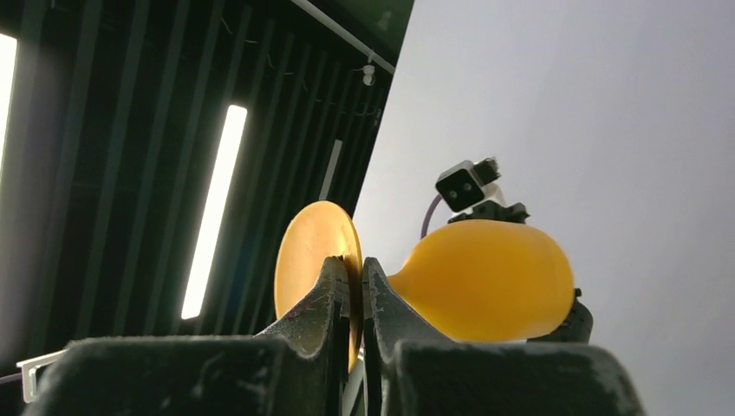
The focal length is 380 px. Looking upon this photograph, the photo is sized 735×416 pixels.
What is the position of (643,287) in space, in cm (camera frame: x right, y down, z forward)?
(50.0, 13.9, 67.2)

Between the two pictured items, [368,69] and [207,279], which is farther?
[368,69]

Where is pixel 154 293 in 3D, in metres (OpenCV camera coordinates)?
(-1.068, 0.416, 1.864)

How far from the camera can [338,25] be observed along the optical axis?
6.949 feet

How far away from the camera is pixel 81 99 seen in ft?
4.521

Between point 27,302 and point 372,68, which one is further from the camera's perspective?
point 372,68

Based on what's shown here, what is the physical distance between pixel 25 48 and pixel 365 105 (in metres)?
1.853

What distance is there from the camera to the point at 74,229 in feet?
4.985

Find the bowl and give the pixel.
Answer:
(485,277)

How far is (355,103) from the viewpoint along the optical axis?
8.564ft

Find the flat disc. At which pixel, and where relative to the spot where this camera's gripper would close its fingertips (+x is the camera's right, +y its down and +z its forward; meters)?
(312, 251), offset (-0.022, -0.001, 0.024)

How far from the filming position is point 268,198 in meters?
2.300

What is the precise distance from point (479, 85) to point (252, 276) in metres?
2.005

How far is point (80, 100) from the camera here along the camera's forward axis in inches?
54.13

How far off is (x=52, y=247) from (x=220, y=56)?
1.081 metres

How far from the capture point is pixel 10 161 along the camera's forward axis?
1.297 meters

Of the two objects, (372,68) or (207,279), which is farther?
(372,68)

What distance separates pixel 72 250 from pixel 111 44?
847 mm

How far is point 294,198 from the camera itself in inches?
97.88
